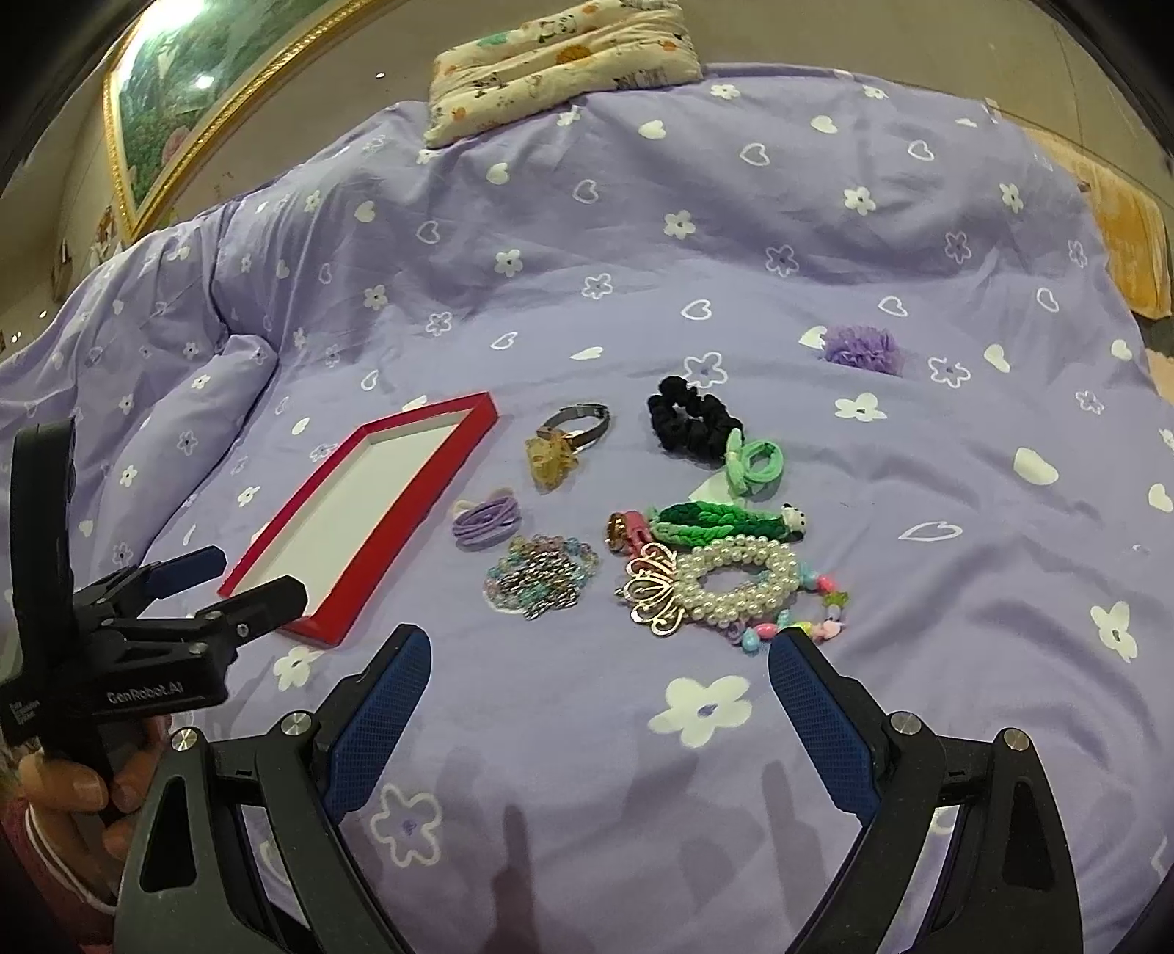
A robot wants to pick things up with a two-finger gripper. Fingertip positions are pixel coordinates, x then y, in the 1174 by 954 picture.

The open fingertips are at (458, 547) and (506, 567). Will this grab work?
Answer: No

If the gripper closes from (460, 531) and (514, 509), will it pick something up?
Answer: No

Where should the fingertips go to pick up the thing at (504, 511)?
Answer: [[442, 539], [532, 499]]

